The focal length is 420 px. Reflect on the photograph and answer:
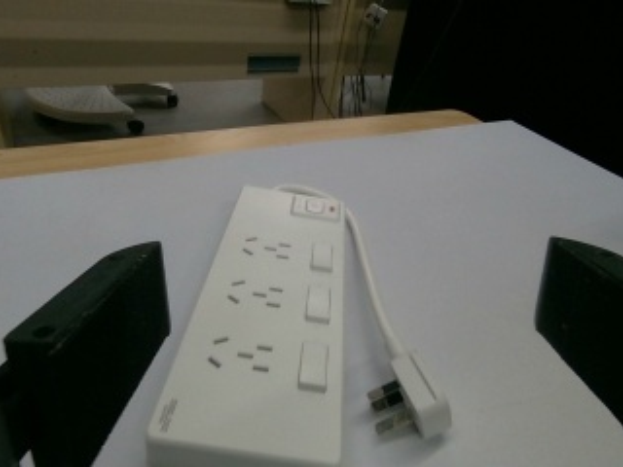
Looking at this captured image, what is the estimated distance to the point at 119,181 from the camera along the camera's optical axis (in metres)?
0.369

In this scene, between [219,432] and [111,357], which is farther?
[219,432]

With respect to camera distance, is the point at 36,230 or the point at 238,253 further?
the point at 36,230

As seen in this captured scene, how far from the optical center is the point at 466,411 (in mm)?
239

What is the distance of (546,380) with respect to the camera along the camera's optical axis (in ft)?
0.870

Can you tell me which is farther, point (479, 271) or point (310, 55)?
point (310, 55)

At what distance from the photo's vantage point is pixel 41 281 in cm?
26.9

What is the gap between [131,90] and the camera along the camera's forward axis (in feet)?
6.588

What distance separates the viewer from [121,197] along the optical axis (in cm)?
35.1

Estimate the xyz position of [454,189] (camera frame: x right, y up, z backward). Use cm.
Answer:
(15.2, 4.7, -45.0)

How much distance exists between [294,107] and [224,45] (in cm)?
59.3

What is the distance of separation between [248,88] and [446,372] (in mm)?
2387

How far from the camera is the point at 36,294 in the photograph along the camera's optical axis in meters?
0.260

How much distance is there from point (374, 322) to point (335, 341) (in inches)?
2.24

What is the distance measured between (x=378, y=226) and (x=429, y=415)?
19.6cm

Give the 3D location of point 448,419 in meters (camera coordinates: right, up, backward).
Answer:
(0.067, -0.091, -0.206)

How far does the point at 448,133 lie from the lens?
581 millimetres

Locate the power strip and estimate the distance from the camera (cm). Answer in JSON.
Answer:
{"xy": [271, 322], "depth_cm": 23.8}
